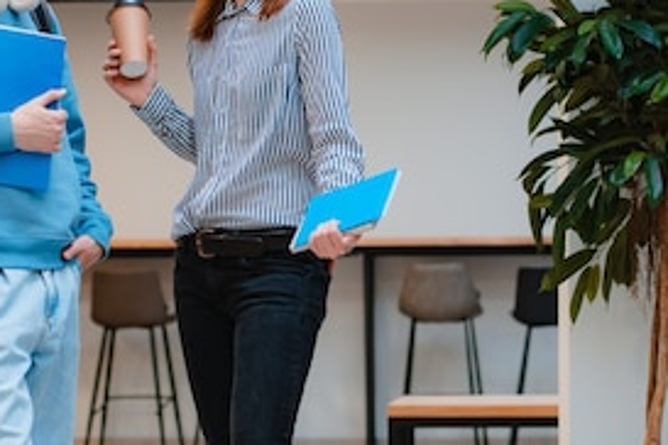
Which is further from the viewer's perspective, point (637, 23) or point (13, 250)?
point (637, 23)

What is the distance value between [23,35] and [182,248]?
449mm

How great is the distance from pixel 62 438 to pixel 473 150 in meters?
7.35

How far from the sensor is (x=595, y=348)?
4.71m

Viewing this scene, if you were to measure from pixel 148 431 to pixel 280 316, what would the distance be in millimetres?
7456

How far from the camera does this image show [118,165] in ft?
35.1

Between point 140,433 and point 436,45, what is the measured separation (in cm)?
262

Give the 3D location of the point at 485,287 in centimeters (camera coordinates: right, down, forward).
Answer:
(80, 34, 1045)

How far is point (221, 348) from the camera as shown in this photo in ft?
10.9

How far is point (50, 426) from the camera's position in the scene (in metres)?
3.33

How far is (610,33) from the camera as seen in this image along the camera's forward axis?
14.0 feet

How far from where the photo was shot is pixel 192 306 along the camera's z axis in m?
3.34

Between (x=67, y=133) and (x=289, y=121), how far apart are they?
44cm

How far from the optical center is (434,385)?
10.5 meters

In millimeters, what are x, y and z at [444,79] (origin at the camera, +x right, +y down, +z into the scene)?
(590, -768, 10598)

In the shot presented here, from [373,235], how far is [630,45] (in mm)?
5932

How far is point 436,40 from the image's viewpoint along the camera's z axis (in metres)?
10.6

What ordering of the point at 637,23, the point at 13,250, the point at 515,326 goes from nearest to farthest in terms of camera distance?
the point at 13,250, the point at 637,23, the point at 515,326

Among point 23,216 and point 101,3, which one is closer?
point 23,216

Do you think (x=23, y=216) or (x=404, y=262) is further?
(x=404, y=262)

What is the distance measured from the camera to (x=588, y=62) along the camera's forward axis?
445cm

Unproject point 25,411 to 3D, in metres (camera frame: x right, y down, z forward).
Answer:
(-0.50, 0.31, 3.18)

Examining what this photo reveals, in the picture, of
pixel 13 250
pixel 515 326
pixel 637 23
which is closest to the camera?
pixel 13 250
